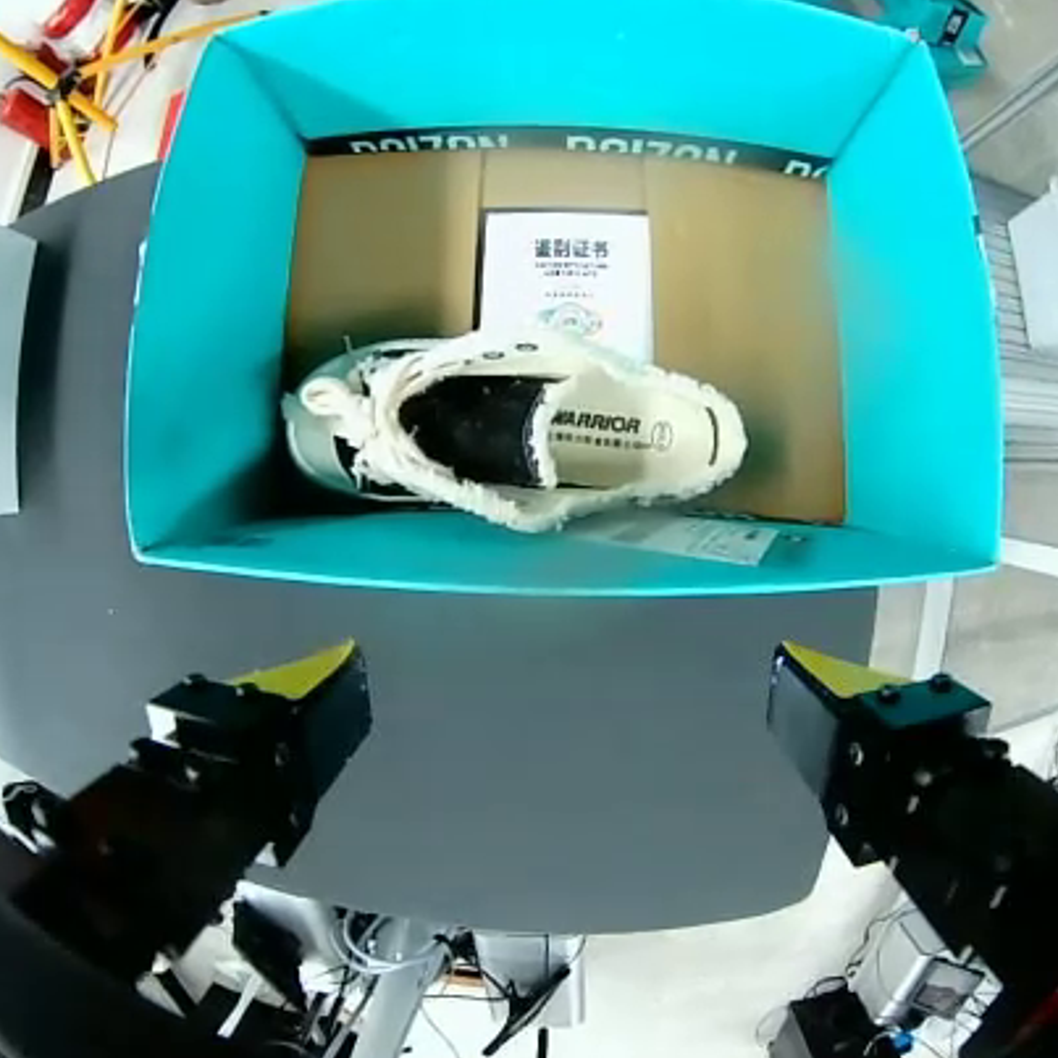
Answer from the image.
If the goal is to get the teal box at (851, 114) farther from the photo's vertical midline, should I tap its left or right side?
left
Suppose the image were accidentally flipped left-to-right. On which side of centre would the teal box at (851, 114) then be, right or left?
left
